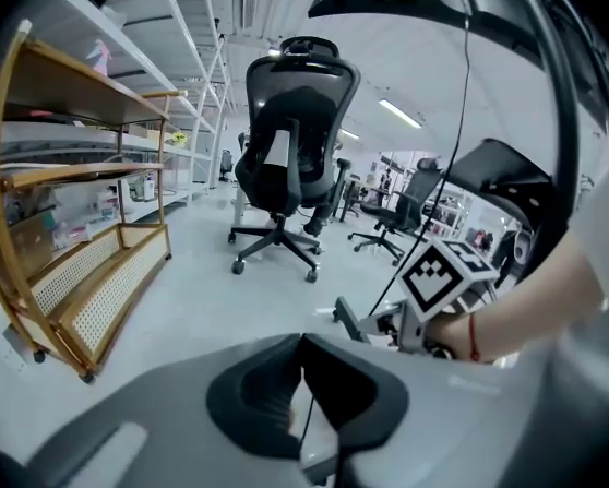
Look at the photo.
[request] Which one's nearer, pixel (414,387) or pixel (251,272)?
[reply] Pixel (414,387).
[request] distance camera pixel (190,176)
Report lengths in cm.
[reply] 150.8cm.
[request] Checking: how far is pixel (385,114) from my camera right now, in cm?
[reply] 311.6cm.
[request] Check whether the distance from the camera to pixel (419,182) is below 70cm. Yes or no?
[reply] No.
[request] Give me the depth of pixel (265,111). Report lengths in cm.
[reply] 62.1cm.
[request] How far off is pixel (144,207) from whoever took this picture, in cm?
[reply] 80.4cm.
